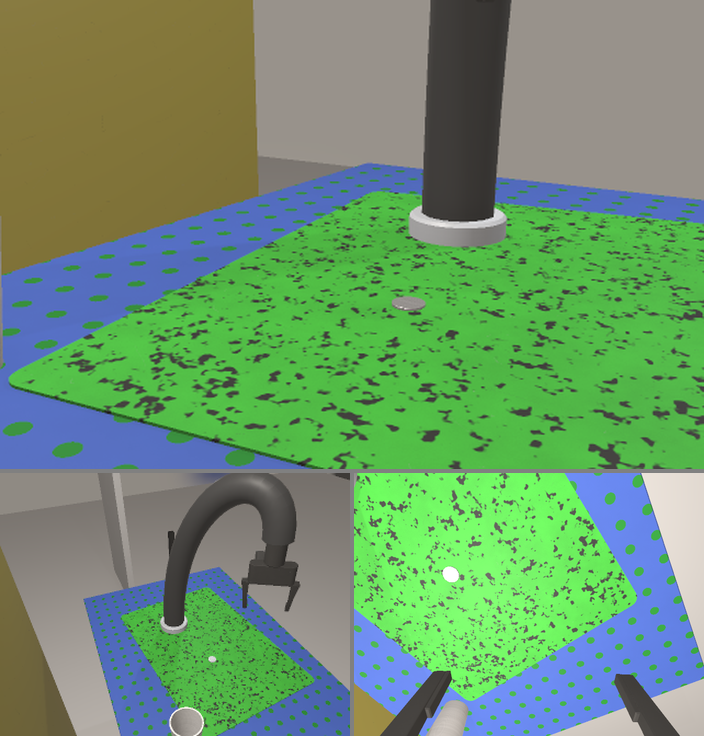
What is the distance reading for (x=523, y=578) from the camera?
0.298 m

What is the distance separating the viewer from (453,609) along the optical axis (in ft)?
1.058

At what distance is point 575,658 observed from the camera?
35.4cm

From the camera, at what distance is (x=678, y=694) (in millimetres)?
1531

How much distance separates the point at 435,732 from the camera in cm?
33.7

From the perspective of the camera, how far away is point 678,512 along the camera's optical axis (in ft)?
3.415

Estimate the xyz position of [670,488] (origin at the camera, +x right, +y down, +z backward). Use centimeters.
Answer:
(70.9, -57.8, -99.9)

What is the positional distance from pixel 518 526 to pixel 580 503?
83mm

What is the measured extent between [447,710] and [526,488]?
0.394 meters

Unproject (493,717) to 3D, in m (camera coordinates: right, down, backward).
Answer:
(-0.074, 0.236, -0.421)

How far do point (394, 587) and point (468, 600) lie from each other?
111mm

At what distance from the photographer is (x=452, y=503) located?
26.2cm

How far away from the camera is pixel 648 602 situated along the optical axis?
0.308m

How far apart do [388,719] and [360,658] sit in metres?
0.359

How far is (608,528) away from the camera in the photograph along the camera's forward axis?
0.268m

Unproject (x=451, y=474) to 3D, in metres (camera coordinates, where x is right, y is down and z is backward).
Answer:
(-0.094, -0.158, -0.250)

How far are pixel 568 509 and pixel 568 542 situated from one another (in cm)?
4.1
